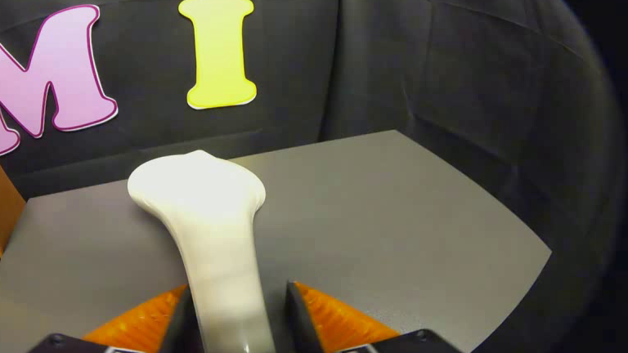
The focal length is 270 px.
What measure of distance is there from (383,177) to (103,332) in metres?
0.259

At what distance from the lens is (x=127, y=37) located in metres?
0.370

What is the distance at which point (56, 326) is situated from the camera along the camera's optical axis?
0.082 metres

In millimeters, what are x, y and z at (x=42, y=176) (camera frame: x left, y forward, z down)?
(602, 369, -2)

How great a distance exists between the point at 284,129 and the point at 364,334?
0.708m

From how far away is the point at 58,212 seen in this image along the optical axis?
0.164 m

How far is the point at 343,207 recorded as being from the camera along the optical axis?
22.0cm

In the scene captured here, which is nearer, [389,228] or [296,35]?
[389,228]

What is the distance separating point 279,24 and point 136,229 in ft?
2.022

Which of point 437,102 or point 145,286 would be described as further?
point 437,102

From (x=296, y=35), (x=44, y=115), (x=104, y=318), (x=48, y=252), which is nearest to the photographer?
(x=104, y=318)

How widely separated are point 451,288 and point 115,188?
30.8cm

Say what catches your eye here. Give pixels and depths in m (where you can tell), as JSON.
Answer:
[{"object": "grey counter", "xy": [408, 223], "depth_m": 0.213}, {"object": "white garment steamer", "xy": [220, 256]}]

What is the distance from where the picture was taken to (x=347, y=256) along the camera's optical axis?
18.1 centimetres

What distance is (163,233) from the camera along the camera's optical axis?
0.174 m

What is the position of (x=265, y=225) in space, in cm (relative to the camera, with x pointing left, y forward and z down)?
(3.5, 19.6, 4.2)

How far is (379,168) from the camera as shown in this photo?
27.5 cm

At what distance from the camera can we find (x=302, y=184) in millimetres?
241
